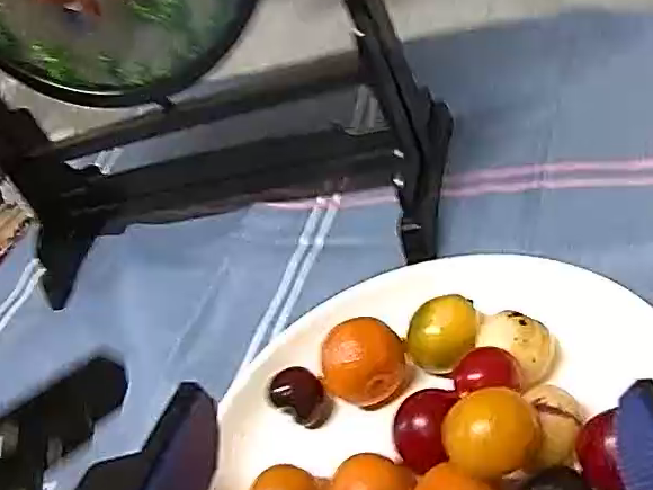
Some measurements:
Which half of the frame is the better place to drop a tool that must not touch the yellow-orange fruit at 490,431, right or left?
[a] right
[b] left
b
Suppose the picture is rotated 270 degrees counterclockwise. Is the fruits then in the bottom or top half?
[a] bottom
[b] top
a
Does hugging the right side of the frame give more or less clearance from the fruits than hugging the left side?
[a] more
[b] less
b
